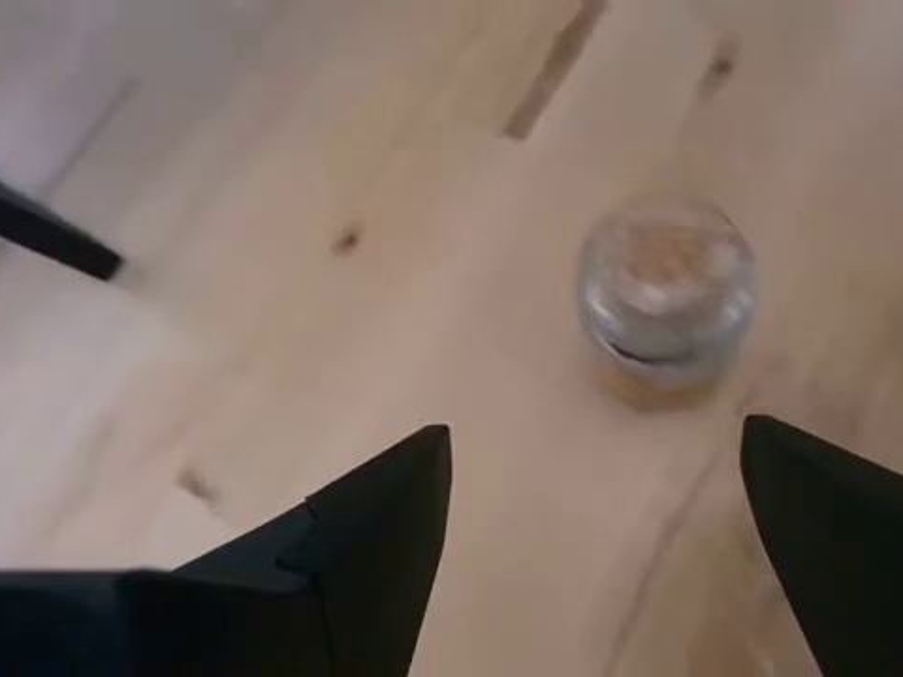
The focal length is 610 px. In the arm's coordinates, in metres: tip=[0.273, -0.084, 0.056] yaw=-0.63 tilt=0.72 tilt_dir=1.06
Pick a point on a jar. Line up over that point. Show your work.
Jar: at (670, 301)
Where the gripper would land: (599, 495)
Offset right in the picture ≈ 0.017 m
Offset up in the picture ≈ 0.032 m
Picture right, in the arm's axes = (cos(yaw), sin(yaw)) = (cos(-0.63), sin(-0.63)) = (0.808, -0.589)
Picture up, in the arm's axes = (-sin(yaw), cos(yaw)) = (0.589, 0.808)
Move = offset right × picture right + offset up × picture up = 0.017 × (0.808, -0.589) + 0.032 × (0.589, 0.808) = (0.033, 0.016) m
Goal = tip + move = (0.273, -0.084) + (0.033, 0.016) = (0.306, -0.068) m
Distance to move = √(0.033² + 0.016²) = 0.037 m
Already lined up (within 0.02 m)? 0.037 ≥ 0.02, so no
